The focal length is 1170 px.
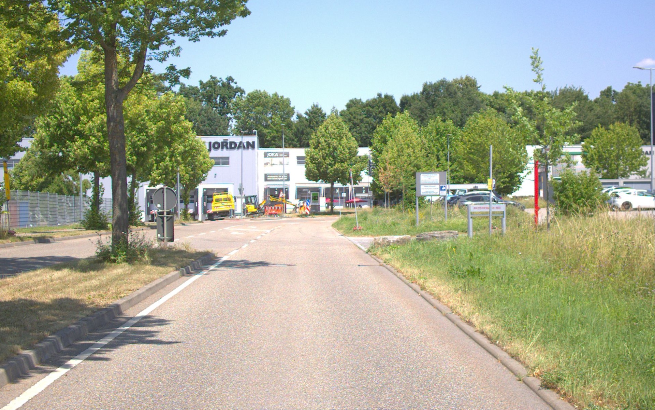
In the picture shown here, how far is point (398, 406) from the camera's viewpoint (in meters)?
8.25

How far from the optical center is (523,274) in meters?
18.9

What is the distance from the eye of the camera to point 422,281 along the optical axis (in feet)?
63.3

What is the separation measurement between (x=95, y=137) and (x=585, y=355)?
4614 cm

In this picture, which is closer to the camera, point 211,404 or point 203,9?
point 211,404

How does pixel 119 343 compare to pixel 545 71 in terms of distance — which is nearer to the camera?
pixel 119 343

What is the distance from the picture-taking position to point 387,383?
933cm

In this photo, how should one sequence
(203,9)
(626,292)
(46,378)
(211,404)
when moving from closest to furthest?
(211,404), (46,378), (626,292), (203,9)

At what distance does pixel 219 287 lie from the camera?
19.4 meters

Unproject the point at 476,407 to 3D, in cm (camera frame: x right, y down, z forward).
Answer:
(107, 145, 831)

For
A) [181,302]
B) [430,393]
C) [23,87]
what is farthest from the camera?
[23,87]

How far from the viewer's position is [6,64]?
33.7 m

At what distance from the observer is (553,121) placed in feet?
90.9

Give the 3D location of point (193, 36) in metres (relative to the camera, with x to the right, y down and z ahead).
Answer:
(-2.42, -3.01, 21.51)

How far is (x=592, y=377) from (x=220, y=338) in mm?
4778

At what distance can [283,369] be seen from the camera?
32.9ft

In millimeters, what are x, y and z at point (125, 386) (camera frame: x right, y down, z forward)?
(-1559, 1440, 9133)

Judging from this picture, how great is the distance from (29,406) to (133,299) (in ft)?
23.3

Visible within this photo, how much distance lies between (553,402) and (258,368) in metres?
2.76

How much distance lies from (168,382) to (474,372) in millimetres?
2559

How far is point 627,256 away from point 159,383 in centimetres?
880

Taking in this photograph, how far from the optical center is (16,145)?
1471 inches

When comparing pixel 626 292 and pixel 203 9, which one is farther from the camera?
pixel 203 9
